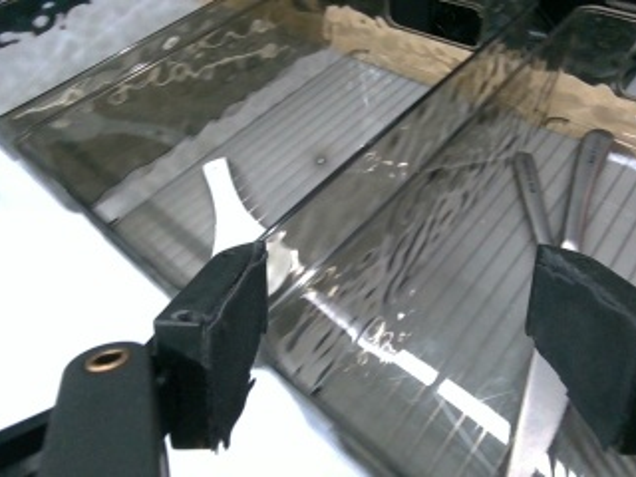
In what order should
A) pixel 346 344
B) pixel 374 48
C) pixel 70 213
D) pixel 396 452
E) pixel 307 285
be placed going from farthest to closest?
pixel 374 48 > pixel 70 213 > pixel 346 344 > pixel 396 452 > pixel 307 285

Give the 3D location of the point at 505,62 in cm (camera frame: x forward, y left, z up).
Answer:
(24.2, -11.0, 10.3)

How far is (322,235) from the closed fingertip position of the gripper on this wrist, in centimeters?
8.0

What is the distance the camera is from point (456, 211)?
23.3 centimetres

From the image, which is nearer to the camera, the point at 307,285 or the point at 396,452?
the point at 307,285

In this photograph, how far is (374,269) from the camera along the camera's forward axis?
18.7 centimetres

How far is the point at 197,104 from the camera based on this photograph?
0.314 meters

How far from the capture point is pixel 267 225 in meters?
0.263

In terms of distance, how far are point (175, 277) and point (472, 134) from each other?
0.177m

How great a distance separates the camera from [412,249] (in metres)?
0.210

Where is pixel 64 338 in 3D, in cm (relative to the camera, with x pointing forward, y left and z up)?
(24.0, 13.4, -5.4)

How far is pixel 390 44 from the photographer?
33.7 centimetres

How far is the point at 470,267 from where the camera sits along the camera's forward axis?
0.224 metres

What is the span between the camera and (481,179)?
24.0 cm

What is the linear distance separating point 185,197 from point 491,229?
0.194 m

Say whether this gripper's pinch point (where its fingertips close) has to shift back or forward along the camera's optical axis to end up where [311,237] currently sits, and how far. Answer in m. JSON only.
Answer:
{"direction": "forward", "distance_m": 0.072}

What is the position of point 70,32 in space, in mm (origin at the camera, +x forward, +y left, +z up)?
(386, 210, 176)

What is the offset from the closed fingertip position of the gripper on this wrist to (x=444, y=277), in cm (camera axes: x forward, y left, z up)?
(11.1, -4.8, -1.2)

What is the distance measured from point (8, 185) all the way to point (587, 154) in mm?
400

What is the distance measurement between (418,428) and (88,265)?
0.210 m

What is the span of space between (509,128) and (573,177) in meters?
0.056

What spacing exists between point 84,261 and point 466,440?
0.235m

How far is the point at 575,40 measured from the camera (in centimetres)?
24.4

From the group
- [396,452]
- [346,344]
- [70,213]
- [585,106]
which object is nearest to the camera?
[396,452]

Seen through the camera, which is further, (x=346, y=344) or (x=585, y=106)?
(x=585, y=106)

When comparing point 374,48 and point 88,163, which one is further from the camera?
point 374,48

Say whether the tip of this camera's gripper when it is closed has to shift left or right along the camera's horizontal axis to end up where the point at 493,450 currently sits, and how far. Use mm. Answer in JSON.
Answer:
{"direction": "right", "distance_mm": 54}
